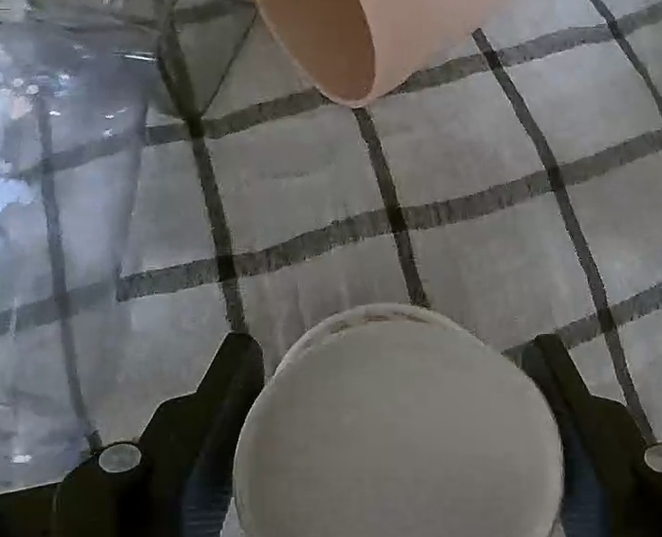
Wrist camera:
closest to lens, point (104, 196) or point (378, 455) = point (378, 455)
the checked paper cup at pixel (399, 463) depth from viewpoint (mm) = 82
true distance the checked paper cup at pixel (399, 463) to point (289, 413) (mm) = 18
